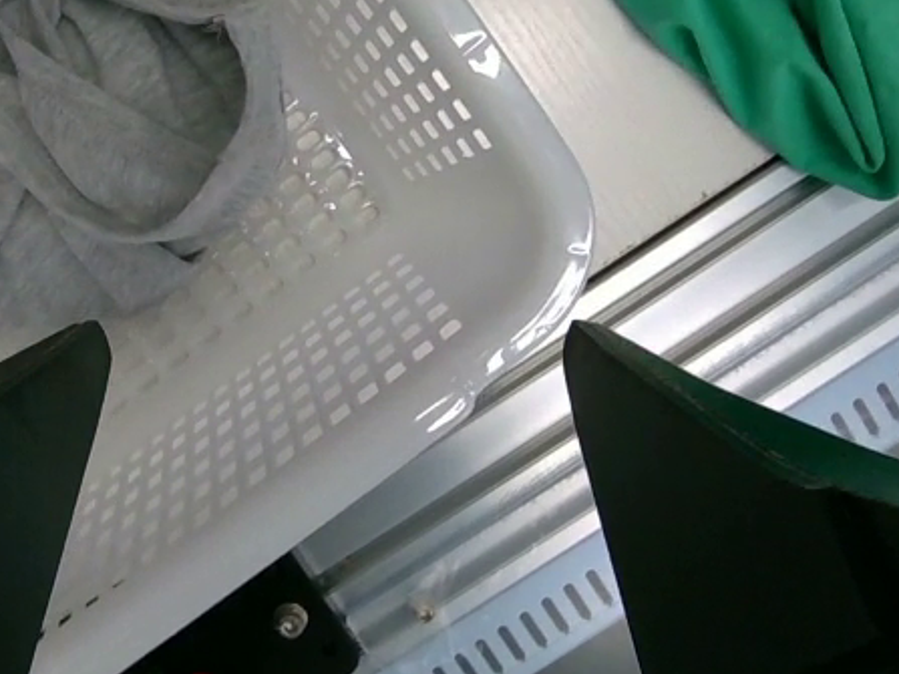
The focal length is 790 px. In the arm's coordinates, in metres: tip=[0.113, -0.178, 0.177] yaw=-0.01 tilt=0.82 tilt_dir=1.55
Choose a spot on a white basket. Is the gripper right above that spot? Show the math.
White basket: pixel (415, 254)
Spot straight below the gripper: (339, 261)
Gap right in the picture ~ 0.028 m
Gap up in the picture ~ 0.005 m
Picture right, in the arm's axes = (cos(yaw), sin(yaw)) = (cos(-0.01), sin(-0.01)) = (1.000, -0.010)
Picture up, in the arm's axes = (-sin(yaw), cos(yaw)) = (0.010, 1.000)
Move = gap right * picture right + gap up * picture up = 0.028 * (1.000, -0.010) + 0.005 * (0.010, 1.000) = (0.028, 0.005) m
Target = tip + move = (0.113, -0.178) + (0.028, 0.005) = (0.141, -0.173) m
Distance to move = sqrt(0.028**2 + 0.005**2) = 0.028 m
Lined up (within 0.02 m)? 0.028 >= 0.02, so no
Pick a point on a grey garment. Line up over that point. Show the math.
Grey garment: pixel (63, 113)
Spot straight below the gripper: (339, 261)
Gap right in the picture ~ -0.086 m
Gap up in the picture ~ 0.052 m
Picture right, in the arm's axes = (cos(yaw), sin(yaw)) = (cos(-0.01), sin(-0.01)) = (1.000, -0.010)
Picture up, in the arm's axes = (-sin(yaw), cos(yaw)) = (0.010, 1.000)
Move = gap right * picture right + gap up * picture up = -0.086 * (1.000, -0.010) + 0.052 * (0.010, 1.000) = (-0.085, 0.053) m
Target = tip + move = (0.113, -0.178) + (-0.085, 0.053) = (0.028, -0.125) m
Distance to move = sqrt((-0.085)**2 + 0.053**2) = 0.100 m
Already lined up (within 0.02 m)? 0.100 >= 0.02, so no
